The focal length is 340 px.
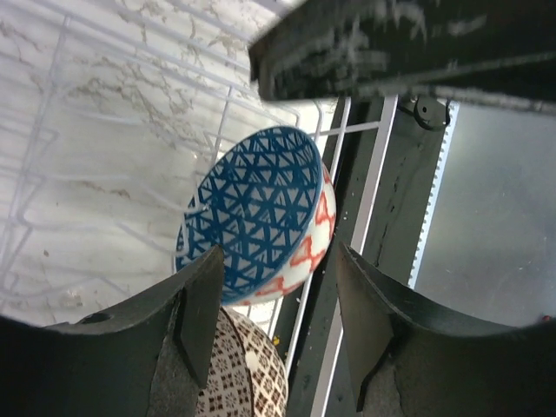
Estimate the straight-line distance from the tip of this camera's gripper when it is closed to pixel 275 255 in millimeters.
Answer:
87

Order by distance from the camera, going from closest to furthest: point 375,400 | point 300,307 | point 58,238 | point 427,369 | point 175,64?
point 427,369 → point 375,400 → point 58,238 → point 175,64 → point 300,307

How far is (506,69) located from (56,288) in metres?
0.27

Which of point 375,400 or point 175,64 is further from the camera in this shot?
point 175,64

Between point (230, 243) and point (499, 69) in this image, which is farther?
point (230, 243)

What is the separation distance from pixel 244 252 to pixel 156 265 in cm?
7.3

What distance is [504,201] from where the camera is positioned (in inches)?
18.18

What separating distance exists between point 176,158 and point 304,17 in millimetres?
234

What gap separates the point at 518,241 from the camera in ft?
1.58

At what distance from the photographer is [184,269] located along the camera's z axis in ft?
0.37

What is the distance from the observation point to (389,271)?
1.211 feet

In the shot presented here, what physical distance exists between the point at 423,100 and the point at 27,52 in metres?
0.35

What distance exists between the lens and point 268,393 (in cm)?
17.6

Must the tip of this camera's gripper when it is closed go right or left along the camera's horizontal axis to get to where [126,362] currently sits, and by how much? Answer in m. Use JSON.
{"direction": "left", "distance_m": 0.025}

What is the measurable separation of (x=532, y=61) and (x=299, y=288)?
0.28 meters

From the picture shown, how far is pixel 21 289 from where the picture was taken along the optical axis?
224 mm

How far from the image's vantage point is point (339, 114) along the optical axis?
1.091 ft

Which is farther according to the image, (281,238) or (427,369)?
(281,238)

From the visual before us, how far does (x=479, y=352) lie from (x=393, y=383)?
3.2 centimetres

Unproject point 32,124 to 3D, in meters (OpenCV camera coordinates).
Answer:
(-0.165, -0.056, 0.222)

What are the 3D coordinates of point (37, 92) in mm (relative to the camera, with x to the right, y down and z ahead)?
(-162, -77, 222)

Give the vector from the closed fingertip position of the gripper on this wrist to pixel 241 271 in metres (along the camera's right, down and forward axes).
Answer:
(-0.026, 0.024, 0.085)

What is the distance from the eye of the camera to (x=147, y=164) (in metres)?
0.26

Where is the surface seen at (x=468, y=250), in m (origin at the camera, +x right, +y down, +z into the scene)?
(0.238, 0.052, 0.432)

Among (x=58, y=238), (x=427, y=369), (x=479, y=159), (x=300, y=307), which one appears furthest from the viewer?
(x=479, y=159)

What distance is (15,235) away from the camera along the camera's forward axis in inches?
8.69

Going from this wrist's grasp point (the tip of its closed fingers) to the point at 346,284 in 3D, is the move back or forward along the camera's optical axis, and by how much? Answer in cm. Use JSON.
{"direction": "back", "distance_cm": 2.7}
